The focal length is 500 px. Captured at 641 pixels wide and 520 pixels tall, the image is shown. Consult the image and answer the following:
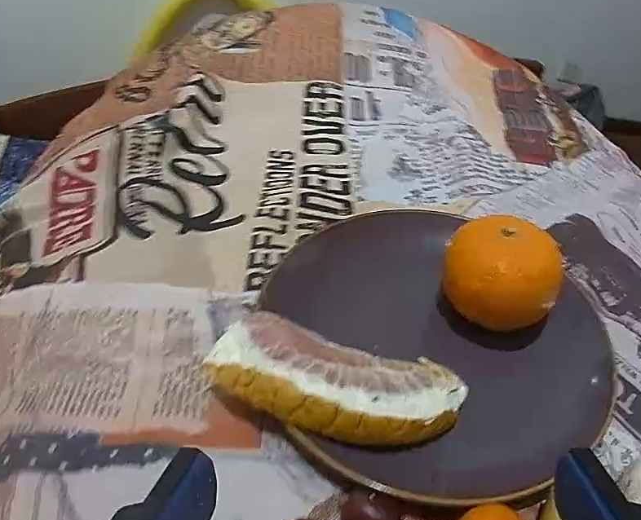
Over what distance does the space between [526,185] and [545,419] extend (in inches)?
9.17

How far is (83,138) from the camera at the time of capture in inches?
21.21

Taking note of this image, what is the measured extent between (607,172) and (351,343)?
0.349 metres

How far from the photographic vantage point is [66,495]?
17.8 centimetres

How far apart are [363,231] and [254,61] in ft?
1.093

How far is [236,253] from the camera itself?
1.008 ft

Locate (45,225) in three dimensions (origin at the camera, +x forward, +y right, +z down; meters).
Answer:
(0.329, -0.203, -0.031)

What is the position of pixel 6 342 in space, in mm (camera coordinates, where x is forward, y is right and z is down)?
(250, -185, 41)

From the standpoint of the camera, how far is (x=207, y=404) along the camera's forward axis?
0.225 m

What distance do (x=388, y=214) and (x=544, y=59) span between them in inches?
64.82

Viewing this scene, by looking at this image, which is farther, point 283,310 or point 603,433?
point 283,310

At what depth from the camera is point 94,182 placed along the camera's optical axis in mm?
370

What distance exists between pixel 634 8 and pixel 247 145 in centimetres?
180.0

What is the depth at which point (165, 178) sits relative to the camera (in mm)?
406

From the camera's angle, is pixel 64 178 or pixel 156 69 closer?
pixel 64 178

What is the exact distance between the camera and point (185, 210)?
359 mm

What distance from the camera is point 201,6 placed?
4.187 feet

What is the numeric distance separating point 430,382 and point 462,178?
221 millimetres

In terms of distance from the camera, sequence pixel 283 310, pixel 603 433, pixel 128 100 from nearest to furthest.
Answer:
pixel 603 433
pixel 283 310
pixel 128 100

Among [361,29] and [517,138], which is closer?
[517,138]

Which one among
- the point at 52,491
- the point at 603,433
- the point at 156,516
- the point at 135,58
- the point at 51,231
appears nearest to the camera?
the point at 156,516

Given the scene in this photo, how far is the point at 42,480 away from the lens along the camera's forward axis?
0.181 metres

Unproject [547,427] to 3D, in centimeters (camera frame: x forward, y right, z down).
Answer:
(21.6, 11.0, 8.0)
